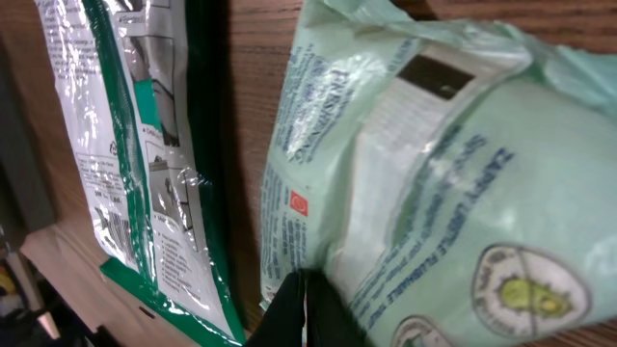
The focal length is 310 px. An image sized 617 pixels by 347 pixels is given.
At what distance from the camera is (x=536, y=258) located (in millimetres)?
55

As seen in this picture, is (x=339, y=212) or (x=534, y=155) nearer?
(x=534, y=155)

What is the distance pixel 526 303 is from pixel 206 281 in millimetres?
129

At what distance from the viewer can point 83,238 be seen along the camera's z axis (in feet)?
1.036

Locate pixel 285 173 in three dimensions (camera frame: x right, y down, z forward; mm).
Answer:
(-5, 0, 88)

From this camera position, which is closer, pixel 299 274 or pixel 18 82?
pixel 299 274

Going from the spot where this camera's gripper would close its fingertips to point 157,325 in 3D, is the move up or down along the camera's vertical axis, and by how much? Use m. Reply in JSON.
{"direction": "down", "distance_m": 0.096}

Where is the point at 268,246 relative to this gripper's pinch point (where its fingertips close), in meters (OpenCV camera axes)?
(-0.012, -0.010, 0.011)

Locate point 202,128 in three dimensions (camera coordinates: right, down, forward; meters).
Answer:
(-0.039, -0.017, 0.118)

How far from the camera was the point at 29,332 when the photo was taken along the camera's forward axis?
5.836ft

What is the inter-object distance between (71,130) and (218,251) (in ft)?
0.407

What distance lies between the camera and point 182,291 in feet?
0.556

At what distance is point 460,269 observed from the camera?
64 mm

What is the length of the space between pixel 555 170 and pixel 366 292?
1.92 inches

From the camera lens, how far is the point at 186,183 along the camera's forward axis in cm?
12.3

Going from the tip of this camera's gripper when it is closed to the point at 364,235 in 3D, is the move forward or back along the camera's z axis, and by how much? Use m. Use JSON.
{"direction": "back", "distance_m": 0.017}

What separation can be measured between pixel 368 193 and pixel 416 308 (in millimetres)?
29

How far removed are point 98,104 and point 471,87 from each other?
174 mm

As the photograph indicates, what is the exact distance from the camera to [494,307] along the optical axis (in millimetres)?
61

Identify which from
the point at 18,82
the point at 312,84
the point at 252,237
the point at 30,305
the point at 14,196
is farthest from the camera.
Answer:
the point at 30,305

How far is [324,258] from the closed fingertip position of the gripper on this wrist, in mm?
14

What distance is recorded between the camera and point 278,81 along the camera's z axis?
103mm

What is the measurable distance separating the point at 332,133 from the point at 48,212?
15.75 inches

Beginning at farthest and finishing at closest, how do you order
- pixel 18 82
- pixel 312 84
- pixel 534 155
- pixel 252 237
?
1. pixel 18 82
2. pixel 252 237
3. pixel 312 84
4. pixel 534 155

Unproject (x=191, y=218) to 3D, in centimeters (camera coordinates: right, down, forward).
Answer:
(-4.7, 1.9, 13.0)

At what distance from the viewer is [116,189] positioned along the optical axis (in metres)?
0.180
